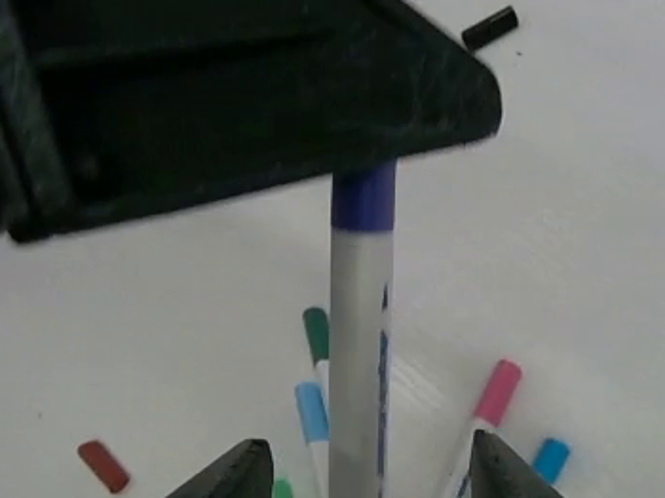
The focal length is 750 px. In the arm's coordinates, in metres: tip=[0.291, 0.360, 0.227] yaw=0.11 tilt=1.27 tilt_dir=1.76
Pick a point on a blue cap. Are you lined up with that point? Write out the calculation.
Blue cap: pixel (312, 417)
Spot straight below the gripper: (389, 471)
Error right in the picture ≈ -0.085 m
Error up in the picture ≈ 0.072 m
Picture right, in the arm's axes = (cos(yaw), sin(yaw)) = (cos(0.11), sin(0.11)) = (0.994, 0.110)
Picture up, in the arm's axes = (-sin(yaw), cos(yaw)) = (-0.110, 0.994)
Move = error right * picture right + error up * picture up = -0.085 * (0.994, 0.110) + 0.072 * (-0.110, 0.994) = (-0.092, 0.062) m
Goal = tip + move = (0.291, 0.360) + (-0.092, 0.062) = (0.199, 0.422) m
Distance to move = sqrt((-0.092)^2 + 0.062^2) = 0.111 m
Lined up (within 0.02 m)? 0.111 >= 0.02, so no
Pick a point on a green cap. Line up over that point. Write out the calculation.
Green cap: pixel (312, 318)
Spot straight below the gripper: (389, 471)
Error right in the picture ≈ -0.086 m
Error up in the picture ≈ 0.124 m
Picture right, in the arm's axes = (cos(yaw), sin(yaw)) = (cos(0.11), sin(0.11)) = (0.994, 0.110)
Picture up, in the arm's axes = (-sin(yaw), cos(yaw)) = (-0.110, 0.994)
Move = error right * picture right + error up * picture up = -0.086 * (0.994, 0.110) + 0.124 * (-0.110, 0.994) = (-0.099, 0.114) m
Goal = tip + move = (0.291, 0.360) + (-0.099, 0.114) = (0.192, 0.474) m
Distance to move = sqrt((-0.099)^2 + 0.114^2) = 0.151 m
Lined up before moving (within 0.02 m)? 0.151 >= 0.02, so no
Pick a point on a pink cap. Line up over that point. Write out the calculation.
Pink cap: pixel (502, 381)
Spot straight below the gripper: (389, 471)
Error right in the picture ≈ 0.007 m
Error up in the picture ≈ 0.081 m
Picture right, in the arm's axes = (cos(yaw), sin(yaw)) = (cos(0.11), sin(0.11)) = (0.994, 0.110)
Picture up, in the arm's axes = (-sin(yaw), cos(yaw)) = (-0.110, 0.994)
Move = error right * picture right + error up * picture up = 0.007 * (0.994, 0.110) + 0.081 * (-0.110, 0.994) = (-0.002, 0.081) m
Goal = tip + move = (0.291, 0.360) + (-0.002, 0.081) = (0.289, 0.441) m
Distance to move = sqrt((-0.002)^2 + 0.081^2) = 0.081 m
Lined up before moving (within 0.02 m)? 0.081 >= 0.02, so no
